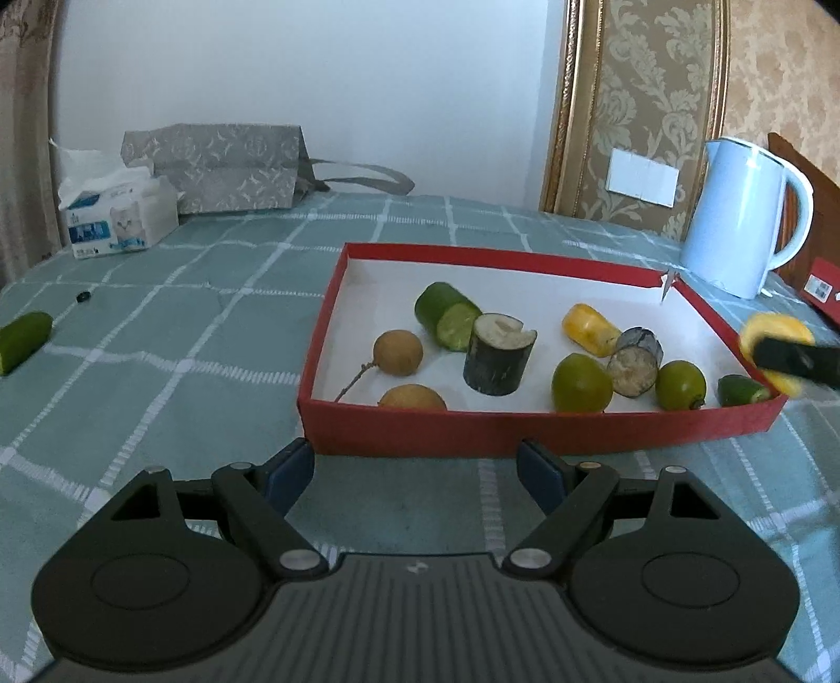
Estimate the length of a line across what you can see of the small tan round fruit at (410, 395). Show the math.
Real size ≈ 2.6 cm
Endpoints: (384, 394), (442, 398)
Apparent size = √((442 − 384)² + (398 − 394)²) = 58 px
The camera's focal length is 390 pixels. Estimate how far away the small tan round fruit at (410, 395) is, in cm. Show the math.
Distance from the camera = focal length × real size ÷ apparent size = 390 × 2.6 ÷ 58 = 17.5 cm
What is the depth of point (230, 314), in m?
0.27
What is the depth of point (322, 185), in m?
0.63
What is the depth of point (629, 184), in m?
0.66
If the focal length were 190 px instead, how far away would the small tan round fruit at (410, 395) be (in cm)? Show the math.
Distance from the camera = focal length × real size ÷ apparent size = 190 × 2.6 ÷ 58 = 8.5 cm
